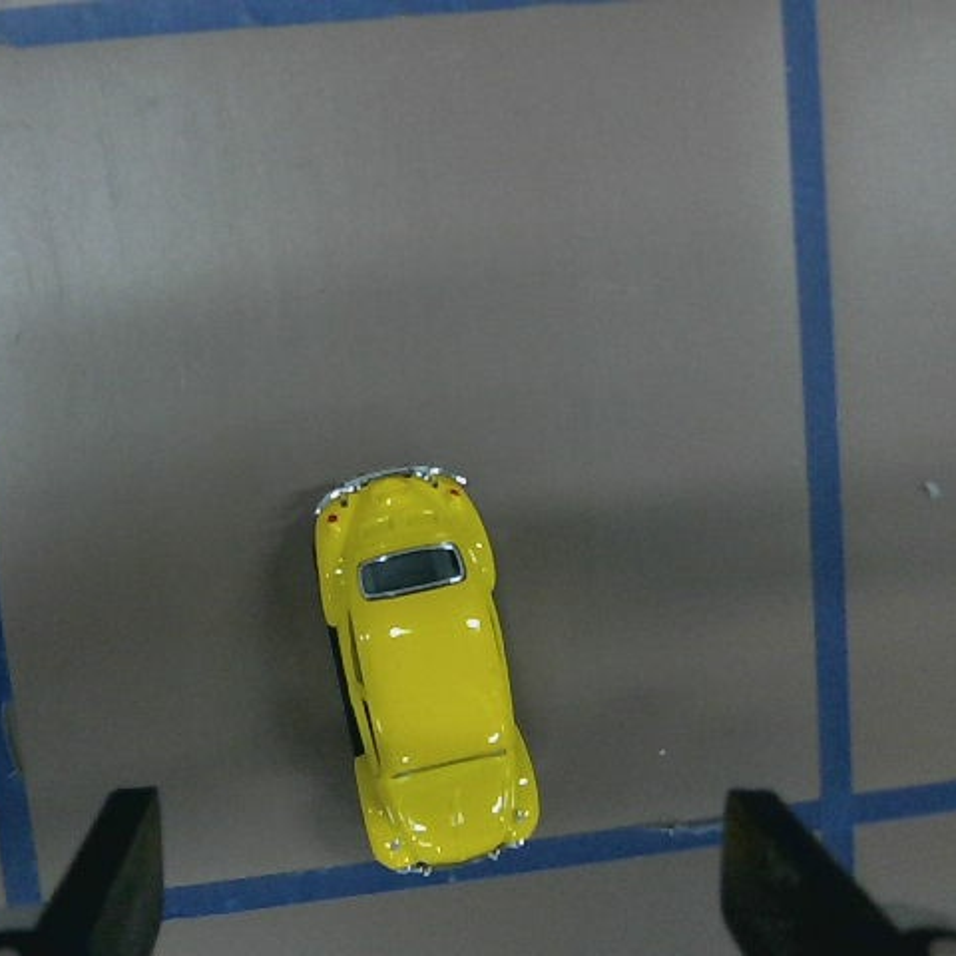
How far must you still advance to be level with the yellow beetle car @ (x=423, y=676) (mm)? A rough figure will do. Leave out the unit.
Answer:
69
